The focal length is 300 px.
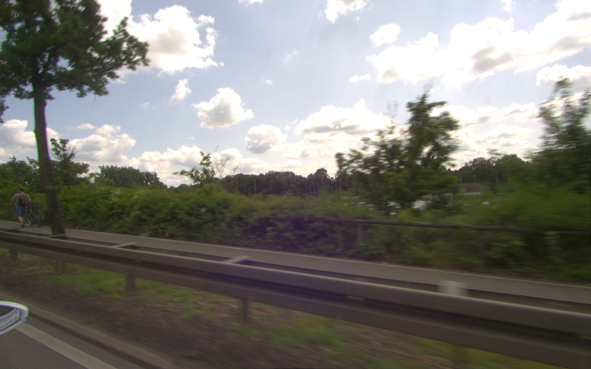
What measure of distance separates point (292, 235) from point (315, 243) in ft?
1.97

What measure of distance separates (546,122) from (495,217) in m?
4.52

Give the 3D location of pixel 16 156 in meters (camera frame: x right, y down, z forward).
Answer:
(-40.12, -4.60, 43.46)

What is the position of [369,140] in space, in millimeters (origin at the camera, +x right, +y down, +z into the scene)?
(2138, -1384, 8810)

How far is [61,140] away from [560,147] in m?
25.8

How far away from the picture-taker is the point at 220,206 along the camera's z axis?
871 cm

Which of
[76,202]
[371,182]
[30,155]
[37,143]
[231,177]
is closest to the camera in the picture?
[37,143]

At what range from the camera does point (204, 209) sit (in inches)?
355

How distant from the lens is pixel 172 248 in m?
7.84

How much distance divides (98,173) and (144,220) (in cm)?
1514

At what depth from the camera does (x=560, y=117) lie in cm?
774

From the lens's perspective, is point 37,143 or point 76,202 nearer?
point 37,143

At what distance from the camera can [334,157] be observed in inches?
358

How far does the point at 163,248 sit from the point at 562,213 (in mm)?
8368

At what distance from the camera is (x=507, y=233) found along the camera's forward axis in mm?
5167

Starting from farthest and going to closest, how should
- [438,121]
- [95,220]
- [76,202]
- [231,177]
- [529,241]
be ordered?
[231,177]
[76,202]
[95,220]
[438,121]
[529,241]

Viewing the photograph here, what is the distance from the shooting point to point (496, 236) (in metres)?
5.35

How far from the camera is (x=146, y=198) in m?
10.7

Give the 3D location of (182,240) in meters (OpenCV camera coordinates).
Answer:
(-3.30, 1.43, 8.85)

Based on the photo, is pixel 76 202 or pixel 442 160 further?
pixel 76 202

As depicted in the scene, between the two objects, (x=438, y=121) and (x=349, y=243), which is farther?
(x=438, y=121)

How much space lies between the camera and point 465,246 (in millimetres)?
5649

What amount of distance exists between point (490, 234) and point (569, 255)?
1116 millimetres
